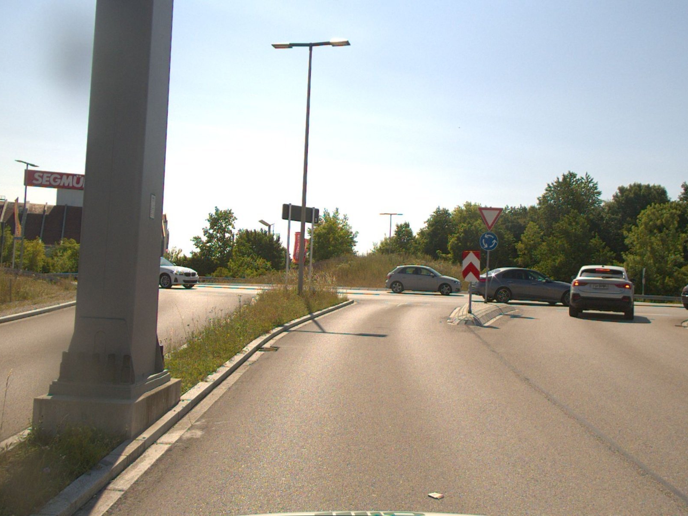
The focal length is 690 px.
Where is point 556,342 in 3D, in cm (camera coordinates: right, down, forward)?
(399, 152, 1314)

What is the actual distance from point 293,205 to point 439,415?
56.4ft

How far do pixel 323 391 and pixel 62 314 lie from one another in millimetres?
10674

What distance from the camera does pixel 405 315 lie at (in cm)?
1887

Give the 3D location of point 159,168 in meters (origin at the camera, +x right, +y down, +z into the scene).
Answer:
(-1.66, -0.76, 6.21)

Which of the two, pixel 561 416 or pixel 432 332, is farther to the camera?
pixel 432 332

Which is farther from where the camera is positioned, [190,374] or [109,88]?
[190,374]

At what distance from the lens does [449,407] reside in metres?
7.19

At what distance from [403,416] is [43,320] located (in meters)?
10.8

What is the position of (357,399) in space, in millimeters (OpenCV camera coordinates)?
(146, 1443, 7433)

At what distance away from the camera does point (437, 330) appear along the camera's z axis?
598 inches

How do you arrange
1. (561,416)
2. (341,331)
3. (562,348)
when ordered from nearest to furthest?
(561,416), (562,348), (341,331)

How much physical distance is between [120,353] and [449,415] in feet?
10.5

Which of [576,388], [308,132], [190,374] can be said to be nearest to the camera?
[190,374]

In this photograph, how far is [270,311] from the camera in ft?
52.0

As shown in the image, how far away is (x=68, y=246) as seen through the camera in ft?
225

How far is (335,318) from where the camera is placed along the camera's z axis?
1722cm

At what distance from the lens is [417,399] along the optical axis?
7500 mm

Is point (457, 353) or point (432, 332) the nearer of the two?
point (457, 353)

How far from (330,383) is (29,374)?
3.62 meters

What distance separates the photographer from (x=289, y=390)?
785 cm

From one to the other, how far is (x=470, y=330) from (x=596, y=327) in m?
3.83

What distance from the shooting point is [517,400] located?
759 cm
